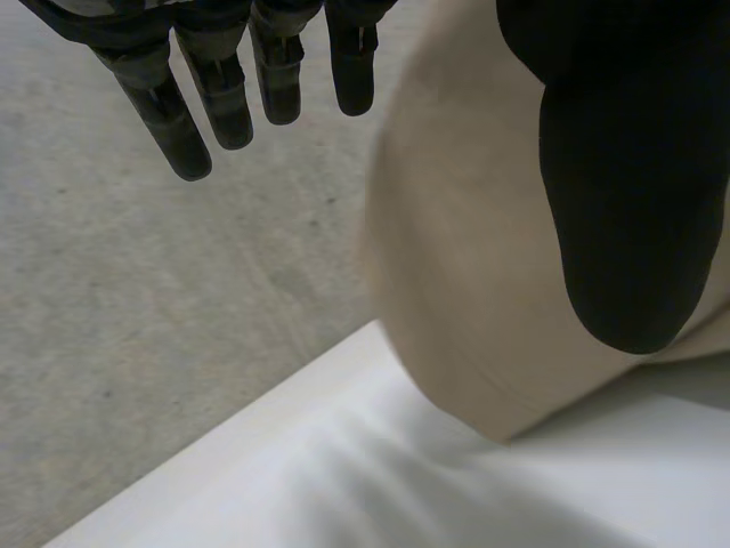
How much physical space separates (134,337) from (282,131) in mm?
311

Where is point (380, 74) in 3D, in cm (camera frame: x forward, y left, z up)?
(64.6, -2.1, 29.4)

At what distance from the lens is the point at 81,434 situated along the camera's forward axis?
0.479 meters

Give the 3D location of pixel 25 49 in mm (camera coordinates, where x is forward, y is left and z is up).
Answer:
(485, 371, 249)

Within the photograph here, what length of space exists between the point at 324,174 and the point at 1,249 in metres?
0.370

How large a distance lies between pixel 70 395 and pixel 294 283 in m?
0.275

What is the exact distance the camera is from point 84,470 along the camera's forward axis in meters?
0.477

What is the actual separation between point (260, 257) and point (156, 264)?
0.120 m

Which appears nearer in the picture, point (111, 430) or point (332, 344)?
point (111, 430)

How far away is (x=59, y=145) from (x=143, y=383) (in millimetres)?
279

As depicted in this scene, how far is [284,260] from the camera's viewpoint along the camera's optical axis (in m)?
0.575

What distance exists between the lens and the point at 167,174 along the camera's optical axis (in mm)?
531

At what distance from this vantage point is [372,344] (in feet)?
1.742

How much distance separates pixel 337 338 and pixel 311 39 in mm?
409

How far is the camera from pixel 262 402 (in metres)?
0.530

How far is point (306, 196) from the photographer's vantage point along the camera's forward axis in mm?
591

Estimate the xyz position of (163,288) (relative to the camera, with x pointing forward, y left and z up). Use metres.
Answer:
(0.519, 0.236, -0.012)

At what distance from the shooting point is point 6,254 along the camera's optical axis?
0.465 m

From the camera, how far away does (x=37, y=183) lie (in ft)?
1.574
